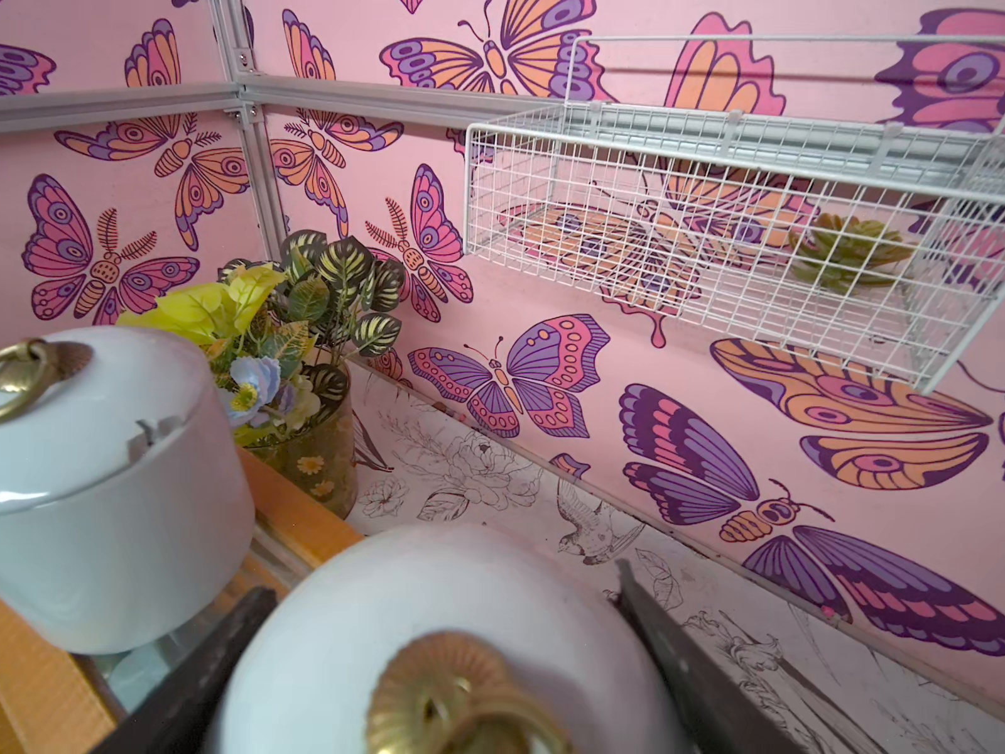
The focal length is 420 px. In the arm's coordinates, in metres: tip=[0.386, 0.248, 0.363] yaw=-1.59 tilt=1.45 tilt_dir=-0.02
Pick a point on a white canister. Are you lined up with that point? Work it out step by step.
White canister: at (86, 498)
Spot straight below the gripper: (445, 612)
Offset right in the picture ≈ -0.089 m
Offset up in the picture ≈ 0.019 m
Picture right, in the arm's axes = (cos(yaw), sin(yaw)) = (cos(-1.59), sin(-1.59)) = (-0.019, -1.000)
Picture up, in the arm's axes = (-sin(yaw), cos(yaw)) = (1.000, -0.019)
Move = offset right * picture right + offset up * picture up = -0.089 * (-0.019, -1.000) + 0.019 * (1.000, -0.019) = (0.021, 0.089) m
New position = tip + move = (0.386, 0.248) + (0.021, 0.089) = (0.407, 0.337) m
Length of the move = sqrt(0.021^2 + 0.089^2) = 0.091 m
Lined up (within 0.02 m)? 0.091 >= 0.02, so no
